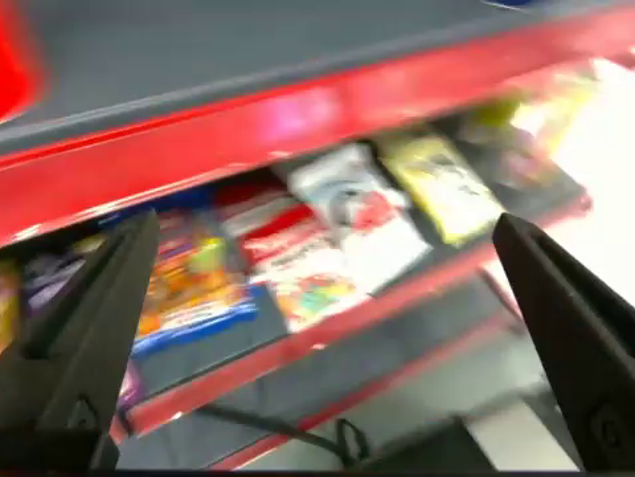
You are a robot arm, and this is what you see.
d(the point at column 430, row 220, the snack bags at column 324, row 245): 0.206 metres.
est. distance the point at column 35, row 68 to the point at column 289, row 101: 0.134 metres.
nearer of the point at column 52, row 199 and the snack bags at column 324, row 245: The point at column 52, row 199.
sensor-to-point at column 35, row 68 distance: 0.220 metres.
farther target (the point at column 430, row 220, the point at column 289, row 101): The point at column 430, row 220.
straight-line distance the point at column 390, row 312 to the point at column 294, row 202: 0.225 metres.
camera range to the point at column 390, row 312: 0.671 metres.
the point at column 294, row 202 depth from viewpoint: 0.663 metres.
